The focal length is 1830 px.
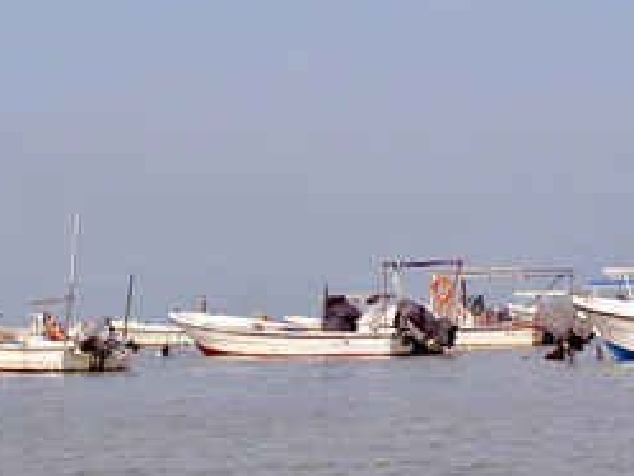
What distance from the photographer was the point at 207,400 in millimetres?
49499

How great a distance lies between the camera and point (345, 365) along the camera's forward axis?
252ft

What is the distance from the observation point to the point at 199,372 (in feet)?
235

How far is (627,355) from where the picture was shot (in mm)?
59864

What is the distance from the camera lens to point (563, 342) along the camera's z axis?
7846 cm

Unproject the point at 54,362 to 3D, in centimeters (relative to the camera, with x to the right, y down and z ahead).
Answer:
(-979, 466, 6871)

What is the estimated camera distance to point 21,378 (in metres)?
69.0

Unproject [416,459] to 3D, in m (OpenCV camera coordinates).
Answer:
(1.51, 3.37, 27.81)

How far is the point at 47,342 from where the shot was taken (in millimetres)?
69286

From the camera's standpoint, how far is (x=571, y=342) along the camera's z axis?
78.0 meters

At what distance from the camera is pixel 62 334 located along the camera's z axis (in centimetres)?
7222
